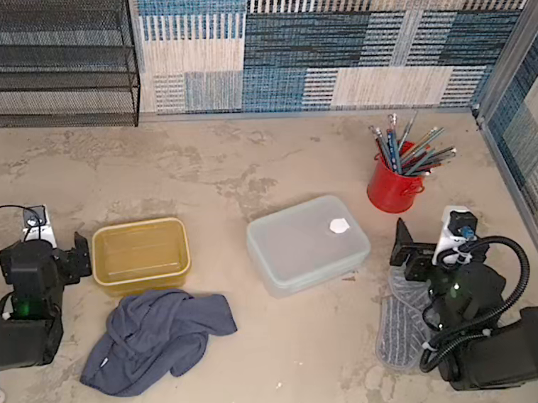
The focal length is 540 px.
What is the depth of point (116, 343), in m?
0.872
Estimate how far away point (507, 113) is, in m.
1.180
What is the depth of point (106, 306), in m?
0.941
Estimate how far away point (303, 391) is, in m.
0.856
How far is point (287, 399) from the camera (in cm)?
84.2
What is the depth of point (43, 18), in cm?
107.9
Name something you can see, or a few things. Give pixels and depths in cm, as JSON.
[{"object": "black mesh shelf rack", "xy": [20, 45], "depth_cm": 111.3}, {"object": "dark blue cloth", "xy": [145, 336], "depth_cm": 86.1}]
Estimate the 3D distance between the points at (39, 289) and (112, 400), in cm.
24.0
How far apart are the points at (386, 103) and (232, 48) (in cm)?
40.3
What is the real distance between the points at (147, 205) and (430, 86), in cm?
69.1
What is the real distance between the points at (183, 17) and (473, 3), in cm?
57.3
